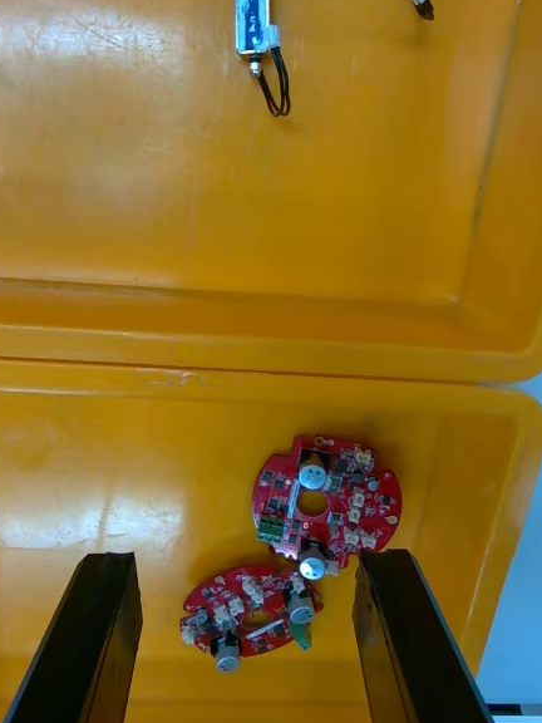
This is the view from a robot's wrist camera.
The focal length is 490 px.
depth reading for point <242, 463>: 306 millimeters.
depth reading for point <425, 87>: 241 millimeters.
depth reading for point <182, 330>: 213 millimeters.
